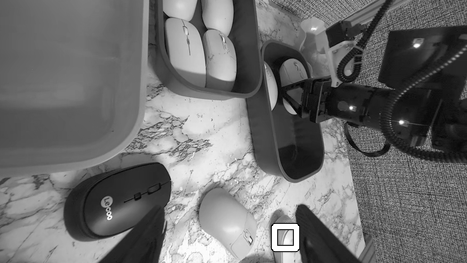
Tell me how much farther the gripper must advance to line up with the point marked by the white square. Roughly 11.4 cm ahead of the tips.
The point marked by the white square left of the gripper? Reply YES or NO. NO.
